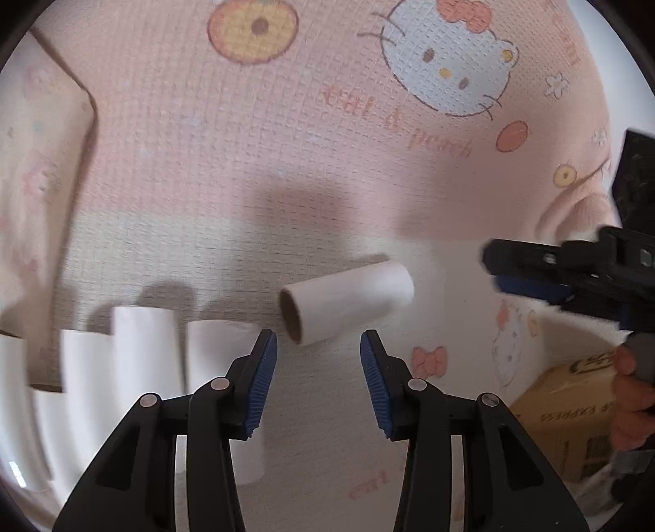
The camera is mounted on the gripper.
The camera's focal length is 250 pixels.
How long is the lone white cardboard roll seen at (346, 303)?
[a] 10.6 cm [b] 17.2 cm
[a] 10.6 cm
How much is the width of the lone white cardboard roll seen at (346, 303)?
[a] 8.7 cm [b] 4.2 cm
[b] 4.2 cm
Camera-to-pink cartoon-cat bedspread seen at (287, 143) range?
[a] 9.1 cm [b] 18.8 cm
[b] 18.8 cm
